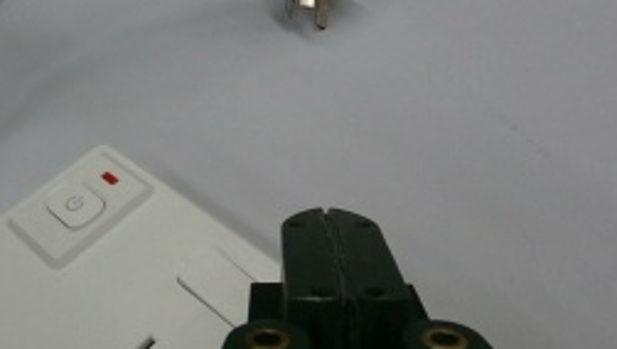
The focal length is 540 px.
Distance of the switch near (77, 210) from the lens, in cm?
15.9 centimeters
Estimate the distance that separates the surface at (129, 40) and the switch near (77, 210). Use cm.
13.1 centimeters
Estimate the distance between the camera and the surface at (573, 20). Use cm.
26.1 centimeters
Pick the farther one: the surface at (446, 18) or the surface at (210, 337).
the surface at (446, 18)
distance from camera to the surface at (419, 1), in cm?
27.6 centimeters
How far away does the surface at (261, 1) sit from the point where this was shot, in cm?
28.2 centimeters
How far away does the surface at (394, 229) sit from the point where this was shot, in cm?
18.3 centimeters
